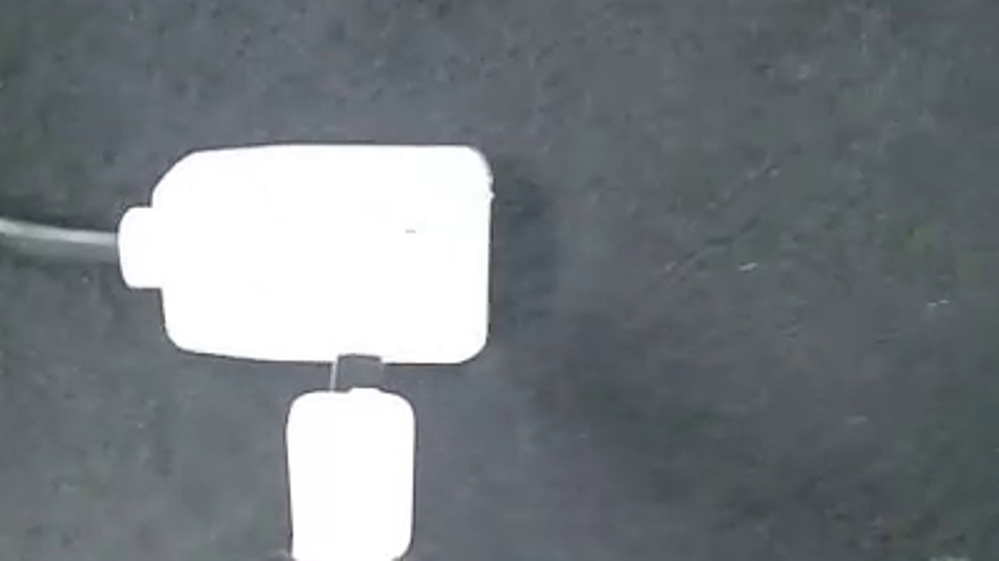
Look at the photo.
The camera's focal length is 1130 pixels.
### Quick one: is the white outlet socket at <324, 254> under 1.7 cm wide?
no

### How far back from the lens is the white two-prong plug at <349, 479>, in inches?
approx. 5.1 in

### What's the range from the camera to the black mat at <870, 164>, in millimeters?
approx. 175 mm

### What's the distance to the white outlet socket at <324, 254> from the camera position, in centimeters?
approx. 16.7 cm

